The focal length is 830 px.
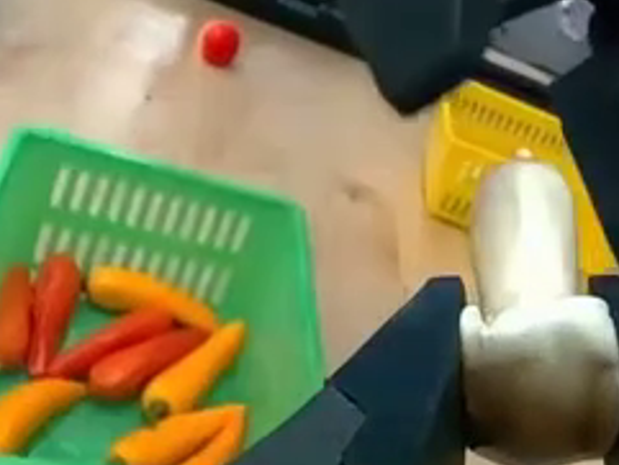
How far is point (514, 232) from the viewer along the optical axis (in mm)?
104

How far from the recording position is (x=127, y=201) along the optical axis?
1.107 feet

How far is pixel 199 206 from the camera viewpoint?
34.1cm

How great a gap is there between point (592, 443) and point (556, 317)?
0.046 feet

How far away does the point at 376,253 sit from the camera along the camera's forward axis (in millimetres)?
450

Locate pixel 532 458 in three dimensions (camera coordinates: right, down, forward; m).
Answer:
(0.025, 0.025, 0.091)

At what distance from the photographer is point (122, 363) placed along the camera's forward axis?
30.3 cm

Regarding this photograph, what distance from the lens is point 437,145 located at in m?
0.508

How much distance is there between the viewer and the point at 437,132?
515 millimetres

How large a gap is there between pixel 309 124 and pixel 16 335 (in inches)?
11.22

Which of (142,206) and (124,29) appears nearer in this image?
(142,206)

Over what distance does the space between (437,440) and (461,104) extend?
20.26 inches

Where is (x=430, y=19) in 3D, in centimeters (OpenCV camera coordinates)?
(1.4, -2.5, 9.6)

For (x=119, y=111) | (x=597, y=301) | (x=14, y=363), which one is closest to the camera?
(x=597, y=301)

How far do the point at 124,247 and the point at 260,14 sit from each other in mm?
365

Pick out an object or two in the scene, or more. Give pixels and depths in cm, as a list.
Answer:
- green basket (109, 337): 31.0 cm

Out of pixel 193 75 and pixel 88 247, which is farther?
pixel 193 75

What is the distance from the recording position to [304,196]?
47.1 centimetres
